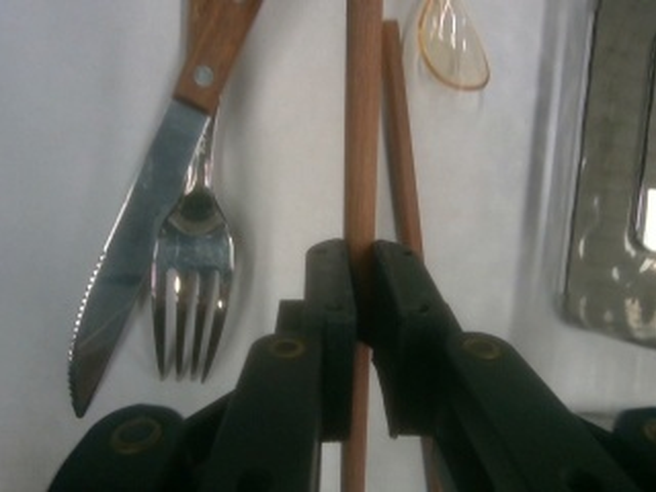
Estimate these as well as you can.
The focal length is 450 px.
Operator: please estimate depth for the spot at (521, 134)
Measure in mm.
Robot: It's 187 mm away.
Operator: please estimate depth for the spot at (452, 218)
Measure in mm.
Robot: It's 180 mm away.
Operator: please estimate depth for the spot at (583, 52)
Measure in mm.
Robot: It's 193 mm away.
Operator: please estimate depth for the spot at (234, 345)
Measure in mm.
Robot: It's 159 mm away.
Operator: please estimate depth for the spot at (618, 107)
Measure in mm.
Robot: It's 175 mm away.
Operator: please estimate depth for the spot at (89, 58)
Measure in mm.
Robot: It's 142 mm away.
